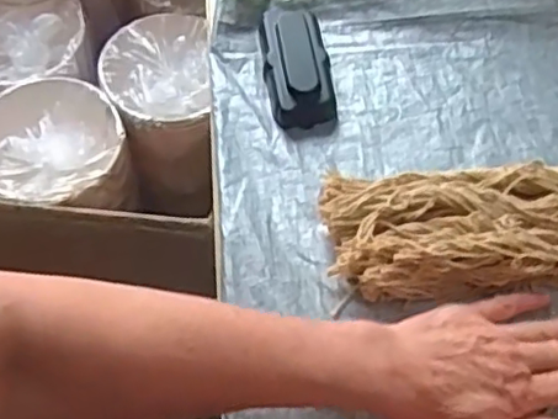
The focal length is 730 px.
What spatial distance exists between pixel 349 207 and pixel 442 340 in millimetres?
118

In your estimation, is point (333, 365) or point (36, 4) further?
point (36, 4)

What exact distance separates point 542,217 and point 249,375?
0.247 m

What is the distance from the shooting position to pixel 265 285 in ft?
1.651

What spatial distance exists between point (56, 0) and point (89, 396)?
25.65 inches

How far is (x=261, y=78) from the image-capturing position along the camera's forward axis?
1.980ft

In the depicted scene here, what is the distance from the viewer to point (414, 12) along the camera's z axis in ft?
2.093

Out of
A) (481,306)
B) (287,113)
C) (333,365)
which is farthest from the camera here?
(287,113)

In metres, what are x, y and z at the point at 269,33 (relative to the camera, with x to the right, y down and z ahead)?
(-0.008, -0.146, 0.606)

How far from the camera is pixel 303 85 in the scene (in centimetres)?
56.6

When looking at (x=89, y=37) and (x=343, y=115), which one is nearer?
(x=343, y=115)

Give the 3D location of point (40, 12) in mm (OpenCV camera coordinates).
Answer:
(-290, -238, 886)

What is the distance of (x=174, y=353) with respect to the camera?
0.376 m

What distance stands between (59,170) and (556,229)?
0.500 meters

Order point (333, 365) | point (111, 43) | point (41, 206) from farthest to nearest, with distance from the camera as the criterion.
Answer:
point (111, 43) → point (41, 206) → point (333, 365)

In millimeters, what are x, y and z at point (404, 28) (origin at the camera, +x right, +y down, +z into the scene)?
(109, -156, 633)

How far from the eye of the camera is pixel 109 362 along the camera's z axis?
36.3 centimetres

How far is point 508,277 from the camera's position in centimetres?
50.1

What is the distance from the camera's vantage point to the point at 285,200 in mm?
545

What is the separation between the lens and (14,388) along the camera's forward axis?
348mm

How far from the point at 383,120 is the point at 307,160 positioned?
7.4cm

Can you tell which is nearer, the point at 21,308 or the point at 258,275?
the point at 21,308

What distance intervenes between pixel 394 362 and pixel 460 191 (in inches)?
6.25
